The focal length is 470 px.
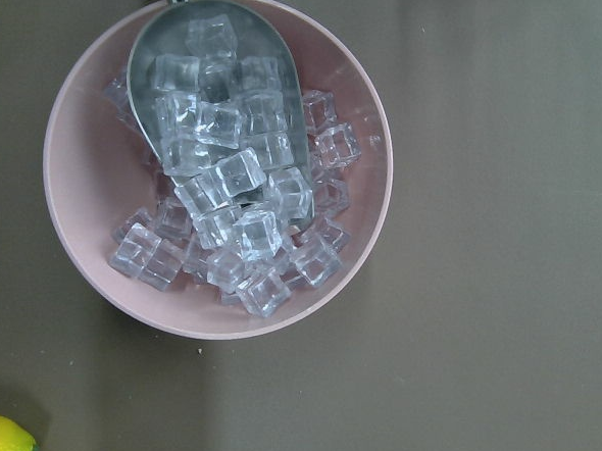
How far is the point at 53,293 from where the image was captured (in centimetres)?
36.2

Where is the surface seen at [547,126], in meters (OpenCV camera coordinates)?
(0.197, -0.080, 0.378)

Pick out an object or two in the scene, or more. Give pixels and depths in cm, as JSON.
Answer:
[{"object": "pink ice bowl", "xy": [76, 167], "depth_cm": 28.9}]

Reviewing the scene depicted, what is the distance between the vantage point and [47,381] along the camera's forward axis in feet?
1.187

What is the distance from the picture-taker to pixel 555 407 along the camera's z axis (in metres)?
0.378

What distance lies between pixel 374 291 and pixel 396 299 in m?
0.018

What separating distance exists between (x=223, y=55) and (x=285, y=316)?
0.521 ft

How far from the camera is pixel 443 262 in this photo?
37.4 centimetres

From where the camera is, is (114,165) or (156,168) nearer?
(114,165)

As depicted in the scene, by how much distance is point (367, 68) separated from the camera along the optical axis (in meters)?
0.373

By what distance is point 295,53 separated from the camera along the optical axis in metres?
0.306

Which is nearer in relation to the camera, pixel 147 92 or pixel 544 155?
pixel 147 92

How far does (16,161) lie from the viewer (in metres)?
0.362

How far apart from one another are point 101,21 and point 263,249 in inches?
9.26

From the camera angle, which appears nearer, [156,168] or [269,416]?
[156,168]

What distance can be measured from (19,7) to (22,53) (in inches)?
1.42

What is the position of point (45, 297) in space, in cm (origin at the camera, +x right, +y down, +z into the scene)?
(-19.7, 5.6, 36.2)

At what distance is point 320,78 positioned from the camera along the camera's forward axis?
0.312 meters
